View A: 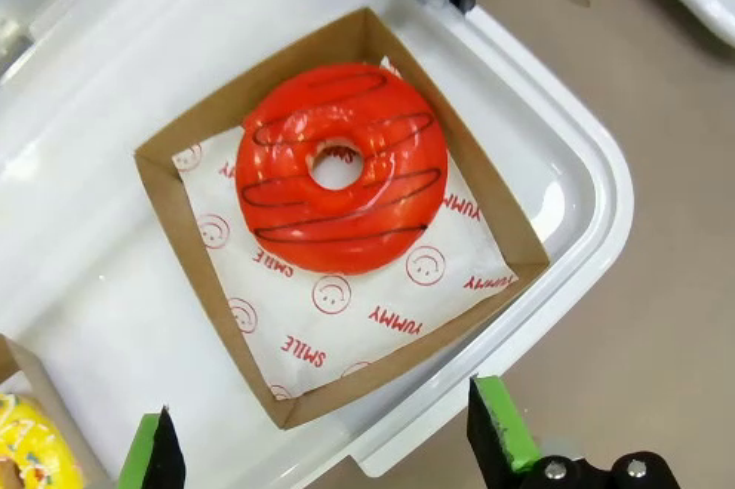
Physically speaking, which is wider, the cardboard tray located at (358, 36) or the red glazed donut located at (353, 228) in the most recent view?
The cardboard tray
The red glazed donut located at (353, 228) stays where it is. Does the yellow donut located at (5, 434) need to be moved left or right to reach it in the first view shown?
Right
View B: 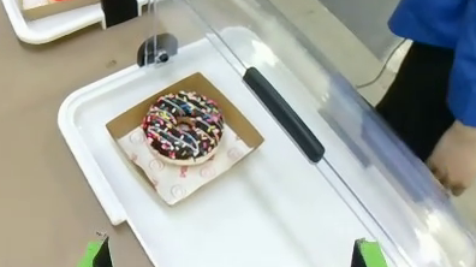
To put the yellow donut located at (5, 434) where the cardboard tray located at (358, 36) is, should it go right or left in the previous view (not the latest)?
Right
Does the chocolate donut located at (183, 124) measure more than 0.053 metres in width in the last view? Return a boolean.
True
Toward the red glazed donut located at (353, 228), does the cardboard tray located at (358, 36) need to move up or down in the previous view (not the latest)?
Down
